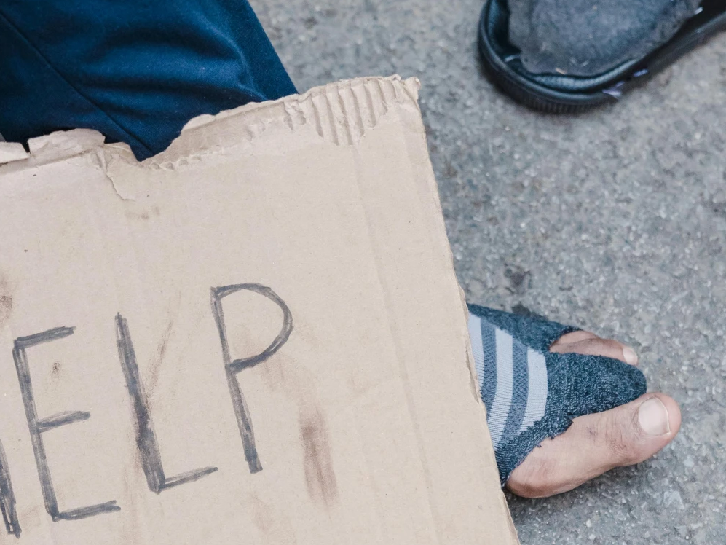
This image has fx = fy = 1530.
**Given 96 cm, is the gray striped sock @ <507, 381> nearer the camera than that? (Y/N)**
Y.

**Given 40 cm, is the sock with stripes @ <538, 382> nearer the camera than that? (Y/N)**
N.

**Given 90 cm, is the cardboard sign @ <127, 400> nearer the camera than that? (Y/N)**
Y.

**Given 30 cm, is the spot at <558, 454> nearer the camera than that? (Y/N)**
N.

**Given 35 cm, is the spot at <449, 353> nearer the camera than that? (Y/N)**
N.

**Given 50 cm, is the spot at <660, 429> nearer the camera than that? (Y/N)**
N.

